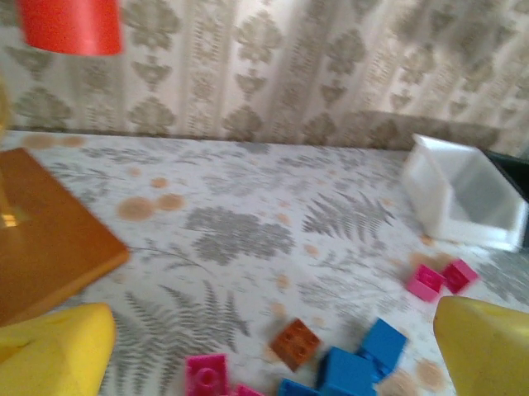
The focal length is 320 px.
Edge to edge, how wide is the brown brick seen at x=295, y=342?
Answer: roughly 3.6 centimeters
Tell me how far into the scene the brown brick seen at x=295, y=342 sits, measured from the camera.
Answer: roughly 27.9 centimeters
